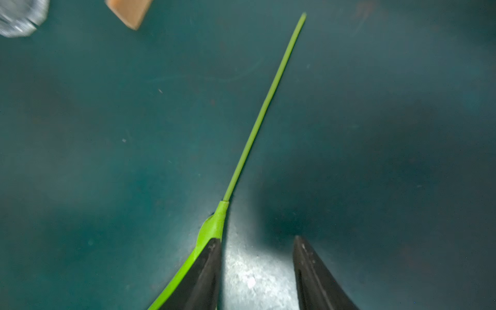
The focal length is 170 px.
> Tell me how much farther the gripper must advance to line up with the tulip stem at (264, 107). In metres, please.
0.082
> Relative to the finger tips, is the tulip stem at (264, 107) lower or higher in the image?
higher
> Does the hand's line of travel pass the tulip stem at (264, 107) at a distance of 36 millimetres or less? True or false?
false
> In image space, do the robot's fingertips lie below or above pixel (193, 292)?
above
